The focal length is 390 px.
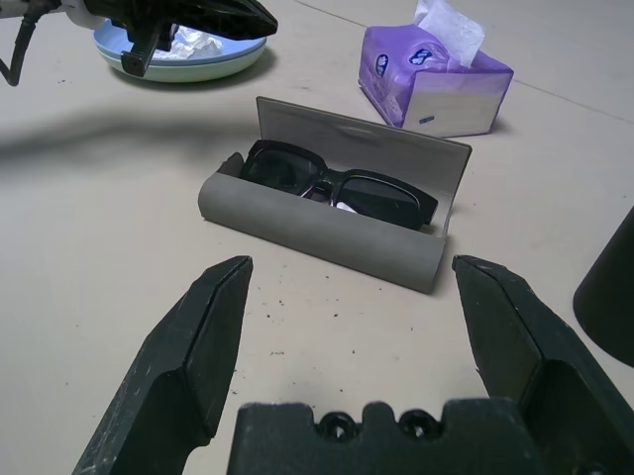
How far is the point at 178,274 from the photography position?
217mm

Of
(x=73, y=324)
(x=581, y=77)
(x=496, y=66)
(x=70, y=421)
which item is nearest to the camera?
(x=70, y=421)

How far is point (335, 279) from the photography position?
0.223 meters

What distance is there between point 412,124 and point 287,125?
0.120 meters

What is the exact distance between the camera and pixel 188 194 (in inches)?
10.67

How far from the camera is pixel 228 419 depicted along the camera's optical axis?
0.529 ft

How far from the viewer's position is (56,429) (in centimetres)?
15.4

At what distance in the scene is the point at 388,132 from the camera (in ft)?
0.849

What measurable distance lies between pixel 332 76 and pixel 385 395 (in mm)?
374

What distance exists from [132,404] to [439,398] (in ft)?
0.475

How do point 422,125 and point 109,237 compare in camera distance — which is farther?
point 422,125

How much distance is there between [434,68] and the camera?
1.021 feet

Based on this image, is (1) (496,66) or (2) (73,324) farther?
(1) (496,66)

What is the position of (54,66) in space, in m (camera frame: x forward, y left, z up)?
(0.419, 0.282, 0.185)

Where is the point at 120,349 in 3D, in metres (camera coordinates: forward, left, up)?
(0.181, 0.091, -0.053)

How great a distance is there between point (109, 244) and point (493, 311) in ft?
0.700

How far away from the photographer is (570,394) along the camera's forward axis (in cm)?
7.5

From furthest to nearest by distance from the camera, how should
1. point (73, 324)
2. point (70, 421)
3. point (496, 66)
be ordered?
point (496, 66) > point (73, 324) > point (70, 421)

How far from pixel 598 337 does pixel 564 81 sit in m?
0.407

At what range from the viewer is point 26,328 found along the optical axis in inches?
7.31

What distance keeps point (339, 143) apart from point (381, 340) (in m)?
0.143

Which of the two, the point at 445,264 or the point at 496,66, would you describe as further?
the point at 496,66

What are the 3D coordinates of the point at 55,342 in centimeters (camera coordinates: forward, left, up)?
(18.1, 12.2, -5.0)
